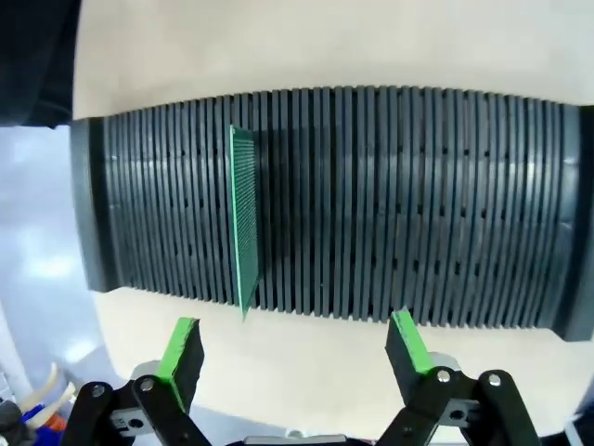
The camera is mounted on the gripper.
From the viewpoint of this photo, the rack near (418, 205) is 23 centimetres away.
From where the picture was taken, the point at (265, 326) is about 30 centimetres away.
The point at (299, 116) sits 24 centimetres from the camera.
